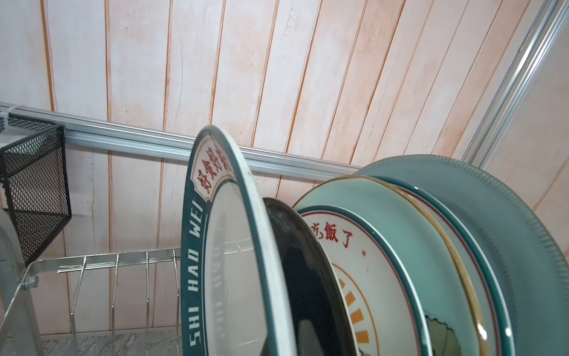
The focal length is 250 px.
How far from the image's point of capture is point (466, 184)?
0.179 meters

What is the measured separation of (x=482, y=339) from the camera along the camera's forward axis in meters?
0.110

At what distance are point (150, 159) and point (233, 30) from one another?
0.754ft

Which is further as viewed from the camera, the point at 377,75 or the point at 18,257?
the point at 377,75

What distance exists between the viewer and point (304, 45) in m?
0.421

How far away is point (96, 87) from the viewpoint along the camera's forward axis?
1.218ft

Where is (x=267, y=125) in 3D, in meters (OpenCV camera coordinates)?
(-0.030, -0.084, 0.452)

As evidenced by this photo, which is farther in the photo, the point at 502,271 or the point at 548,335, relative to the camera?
the point at 502,271

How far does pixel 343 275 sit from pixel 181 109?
0.350 m

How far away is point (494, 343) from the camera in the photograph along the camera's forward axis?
117mm

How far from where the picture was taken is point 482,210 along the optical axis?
16.6 centimetres

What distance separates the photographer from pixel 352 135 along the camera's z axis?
0.501 meters

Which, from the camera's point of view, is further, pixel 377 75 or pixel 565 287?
pixel 377 75

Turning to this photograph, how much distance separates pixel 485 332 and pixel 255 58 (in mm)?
408

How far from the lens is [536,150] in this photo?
1.568 feet

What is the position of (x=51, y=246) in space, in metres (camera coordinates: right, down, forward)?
(-0.390, 0.108, 0.427)

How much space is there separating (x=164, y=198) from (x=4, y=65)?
24.8cm

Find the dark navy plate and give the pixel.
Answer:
(300, 272)
